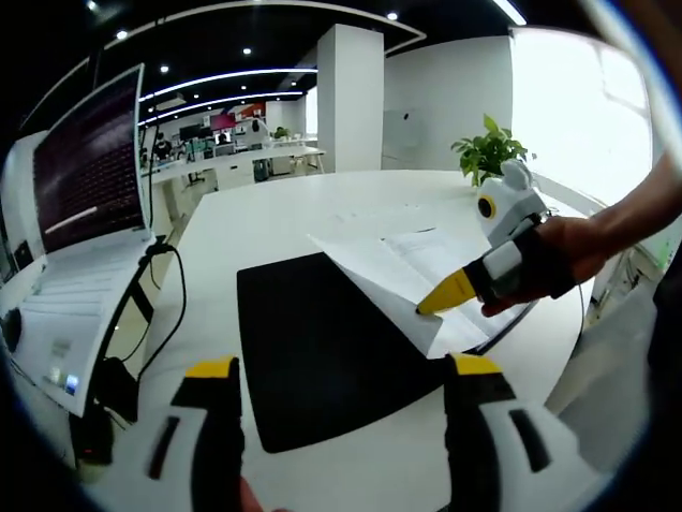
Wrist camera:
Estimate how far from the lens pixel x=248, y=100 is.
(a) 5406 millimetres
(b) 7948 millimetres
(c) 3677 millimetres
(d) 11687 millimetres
(a)
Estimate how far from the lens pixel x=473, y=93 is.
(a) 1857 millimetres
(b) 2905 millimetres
(a)
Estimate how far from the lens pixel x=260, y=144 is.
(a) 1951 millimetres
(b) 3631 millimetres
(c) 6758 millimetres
(b)
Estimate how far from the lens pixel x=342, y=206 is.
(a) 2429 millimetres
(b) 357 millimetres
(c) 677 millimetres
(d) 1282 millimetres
(c)
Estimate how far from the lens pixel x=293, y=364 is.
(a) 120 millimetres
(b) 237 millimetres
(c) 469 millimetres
(b)
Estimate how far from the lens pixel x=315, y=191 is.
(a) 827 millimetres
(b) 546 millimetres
(a)
